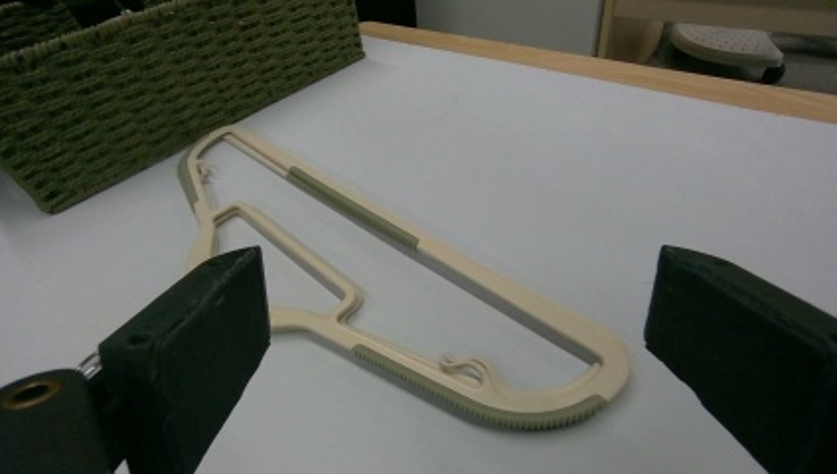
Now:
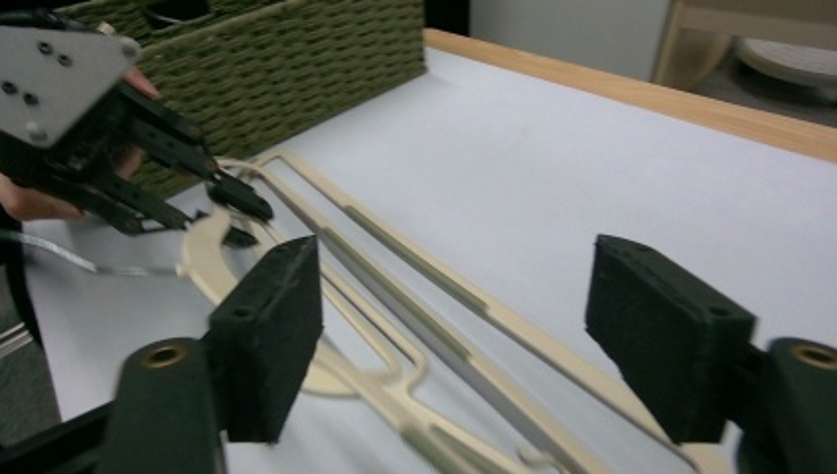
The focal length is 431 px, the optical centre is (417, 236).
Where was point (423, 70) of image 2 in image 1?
[360, 55]
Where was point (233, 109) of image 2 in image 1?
[170, 96]
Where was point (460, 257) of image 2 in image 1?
[394, 207]
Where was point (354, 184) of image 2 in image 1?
[294, 157]
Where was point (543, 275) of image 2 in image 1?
[470, 214]
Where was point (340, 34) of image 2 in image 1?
[273, 20]
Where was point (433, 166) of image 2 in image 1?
[369, 135]
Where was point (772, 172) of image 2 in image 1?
[673, 112]
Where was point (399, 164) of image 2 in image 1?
[337, 137]
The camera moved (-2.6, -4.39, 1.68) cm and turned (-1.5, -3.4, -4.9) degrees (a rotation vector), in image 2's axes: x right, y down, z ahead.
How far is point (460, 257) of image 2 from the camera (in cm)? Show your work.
In image 1: (394, 207)
Lens distortion: small
Without the rotation = (394, 207) rotated by (1.5, 3.4, 4.9) degrees = (423, 195)
Parallax in y = 195 − 257 = -62 px
Pixels from centre = 195 − 236 = -41 px
Depth = (focal length × move down − pixels from centre × move ahead) / parallax = (431 × (-4.39) − (-41) × 1.68) / (-62) = (-1892.09 − (-68.88)) / (-62) = -1823.21 / (-62) = 29.4 cm
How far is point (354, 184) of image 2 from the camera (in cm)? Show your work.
In image 1: (294, 157)
Lens distortion: small
Without the rotation = (294, 157) rotated by (1.5, 3.4, 4.9) degrees = (328, 137)
Parallax in y = 137 − 184 = -47 px
Pixels from centre = 137 − 236 = -99 px
Depth = (focal length × move down − pixels from centre × move ahead) / parallax = (431 × (-4.39) − (-99) × 1.68) / (-47) = (-1892.09 − (-166.32)) / (-47) = -1725.77 / (-47) = 36.7 cm
